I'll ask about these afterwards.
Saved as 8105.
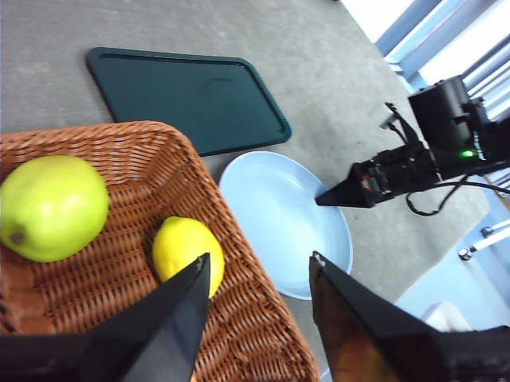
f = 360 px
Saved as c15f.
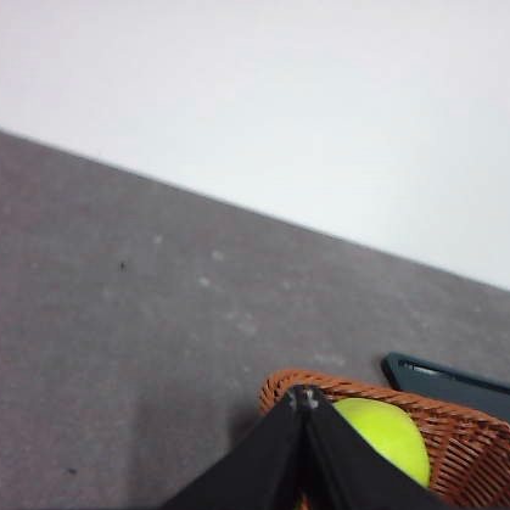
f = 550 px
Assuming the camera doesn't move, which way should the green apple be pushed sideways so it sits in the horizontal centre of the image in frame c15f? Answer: left
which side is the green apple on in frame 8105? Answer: left
